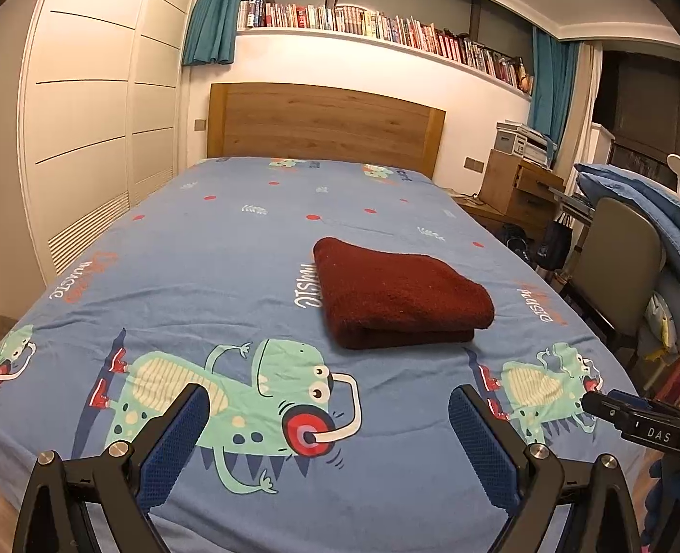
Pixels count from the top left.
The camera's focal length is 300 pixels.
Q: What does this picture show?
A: It shows a bedroom where a folded cloth lies on a large bed, with a shelf of books behind the headboard and gripper jaws in the foreground.
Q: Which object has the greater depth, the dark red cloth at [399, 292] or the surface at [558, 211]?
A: surface at [558, 211]
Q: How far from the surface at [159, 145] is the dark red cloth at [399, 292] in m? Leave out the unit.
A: 1.82
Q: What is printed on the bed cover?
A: It is printed with cartoon monsters or dinosaurs wearing headphones, along with dots and lettering.
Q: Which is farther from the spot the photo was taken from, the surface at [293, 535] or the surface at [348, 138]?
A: surface at [348, 138]
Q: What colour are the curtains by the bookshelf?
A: The curtains by the bookshelf are teal.
